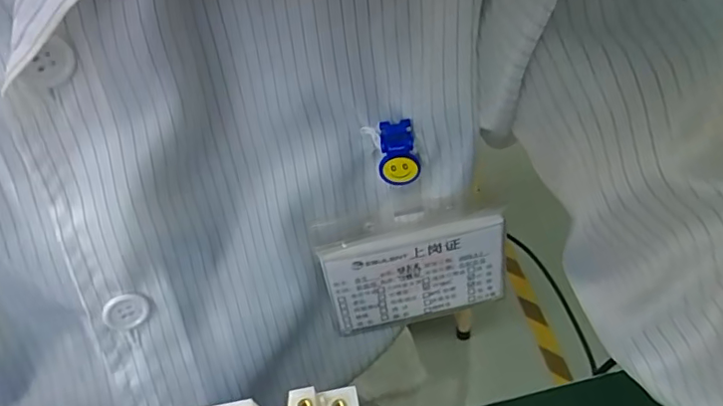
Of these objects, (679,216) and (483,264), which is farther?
(483,264)

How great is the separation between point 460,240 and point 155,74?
0.532ft

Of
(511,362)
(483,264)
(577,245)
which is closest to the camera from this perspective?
(577,245)

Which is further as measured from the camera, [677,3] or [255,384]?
[255,384]

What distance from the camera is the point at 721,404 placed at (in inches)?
7.85

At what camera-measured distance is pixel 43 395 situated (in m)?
0.269

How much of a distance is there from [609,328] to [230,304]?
17.7 centimetres

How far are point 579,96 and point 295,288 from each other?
0.531 ft

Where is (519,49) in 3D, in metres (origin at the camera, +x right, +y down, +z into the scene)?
(0.056, -0.054, 0.196)

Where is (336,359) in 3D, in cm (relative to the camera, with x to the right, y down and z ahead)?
(-1.5, 9.0, 31.8)

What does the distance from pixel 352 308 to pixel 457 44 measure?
0.500 ft

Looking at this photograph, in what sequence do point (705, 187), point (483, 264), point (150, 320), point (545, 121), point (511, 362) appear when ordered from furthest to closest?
point (511, 362), point (483, 264), point (150, 320), point (545, 121), point (705, 187)

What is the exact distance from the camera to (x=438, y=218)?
273 mm

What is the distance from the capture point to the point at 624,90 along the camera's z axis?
0.185 meters

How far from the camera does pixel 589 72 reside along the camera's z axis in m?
0.190

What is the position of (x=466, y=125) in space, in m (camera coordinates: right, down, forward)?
(0.044, -0.032, 0.234)

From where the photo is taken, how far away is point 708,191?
0.576 feet

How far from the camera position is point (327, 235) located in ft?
0.909

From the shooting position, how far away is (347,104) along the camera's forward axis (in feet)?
0.792

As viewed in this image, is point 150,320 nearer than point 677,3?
No

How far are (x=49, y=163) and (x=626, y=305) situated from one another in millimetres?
234

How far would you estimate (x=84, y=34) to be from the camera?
0.196m

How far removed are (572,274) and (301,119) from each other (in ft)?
0.461
